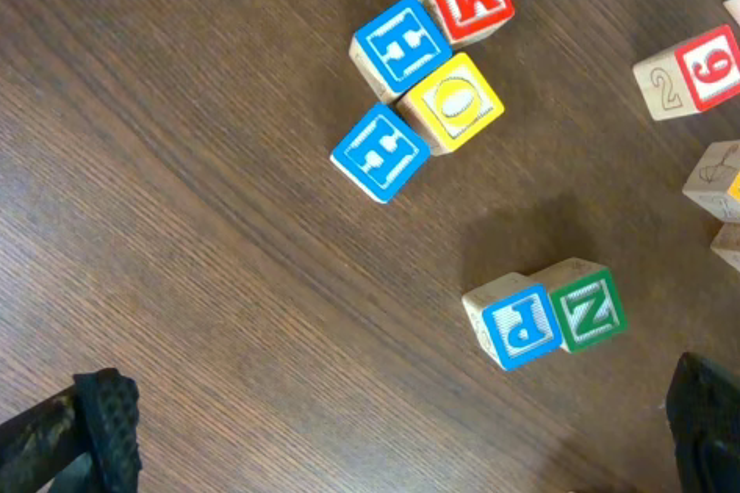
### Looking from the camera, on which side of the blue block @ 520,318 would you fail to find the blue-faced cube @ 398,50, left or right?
right

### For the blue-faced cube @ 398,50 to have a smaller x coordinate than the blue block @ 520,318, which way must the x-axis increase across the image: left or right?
right

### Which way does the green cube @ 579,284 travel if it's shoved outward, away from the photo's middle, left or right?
right

